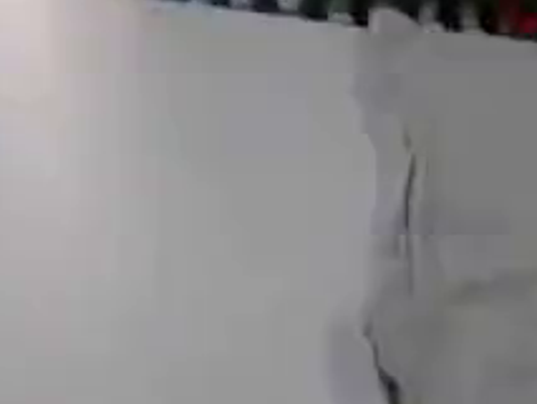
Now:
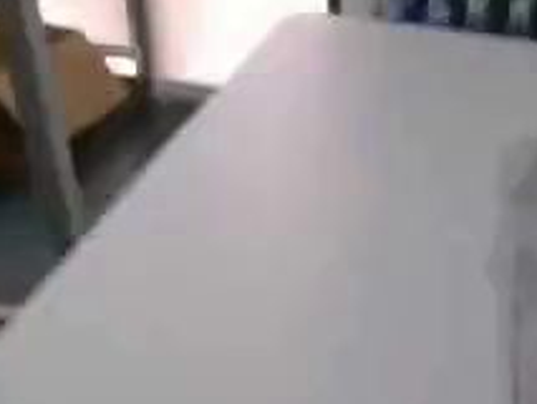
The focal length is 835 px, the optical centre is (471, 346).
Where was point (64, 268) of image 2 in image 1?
out of view
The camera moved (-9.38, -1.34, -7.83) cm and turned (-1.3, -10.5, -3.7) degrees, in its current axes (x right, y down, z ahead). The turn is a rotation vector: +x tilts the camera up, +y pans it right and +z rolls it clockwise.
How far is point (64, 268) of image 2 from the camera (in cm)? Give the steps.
In image 1: out of view, so can't triangulate
Depth ≈ 37.7 cm
